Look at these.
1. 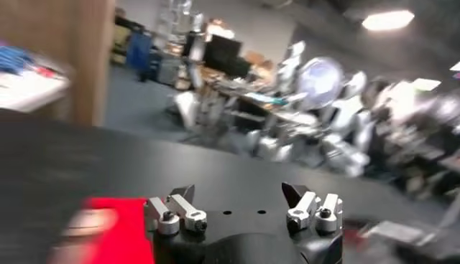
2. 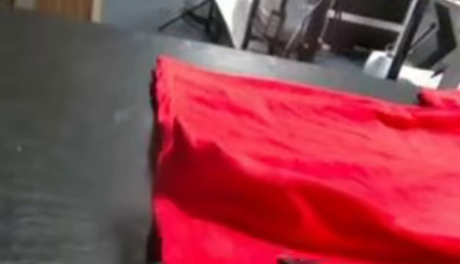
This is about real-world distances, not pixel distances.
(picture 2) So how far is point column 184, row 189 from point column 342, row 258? 9.7 centimetres.
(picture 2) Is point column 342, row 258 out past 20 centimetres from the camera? Yep.
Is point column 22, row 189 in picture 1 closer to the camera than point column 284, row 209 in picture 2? Nope.
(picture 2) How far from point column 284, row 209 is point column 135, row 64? 26.5 centimetres.
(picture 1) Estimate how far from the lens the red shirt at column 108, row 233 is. 28.4 centimetres.
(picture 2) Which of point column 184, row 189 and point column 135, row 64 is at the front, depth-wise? Point column 184, row 189.
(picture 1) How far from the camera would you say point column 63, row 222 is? 29.0 centimetres.
